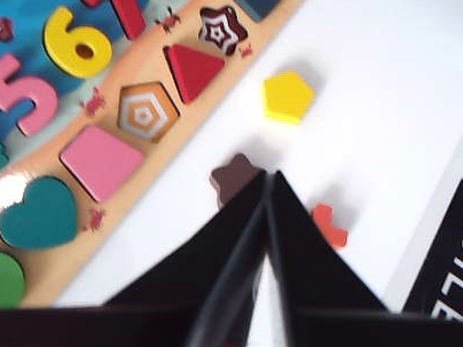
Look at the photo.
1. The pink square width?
Looks like 3.4 cm.
